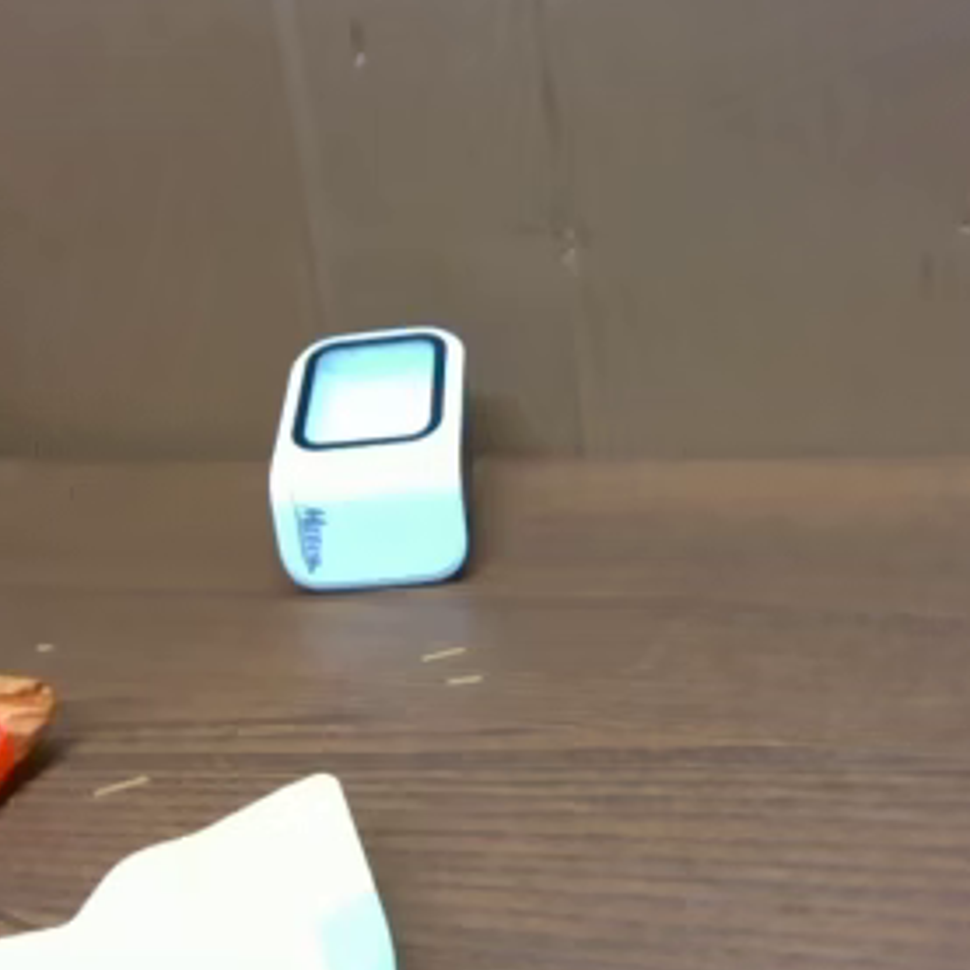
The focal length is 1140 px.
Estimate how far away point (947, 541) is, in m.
0.509
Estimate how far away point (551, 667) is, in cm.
46.0
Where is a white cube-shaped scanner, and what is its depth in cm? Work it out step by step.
Position in the image: (365, 477)
Endpoints: (274, 462), (459, 458)
Span in pixels = sqrt((459 - 274)^2 + (462 - 458)^2) = 185 px
True span: about 8.7 cm
Distance from the camera = focal length * true span / span in pixels = 1140 * 8.7 / 185 = 53.6 cm
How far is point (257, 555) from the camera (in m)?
0.590
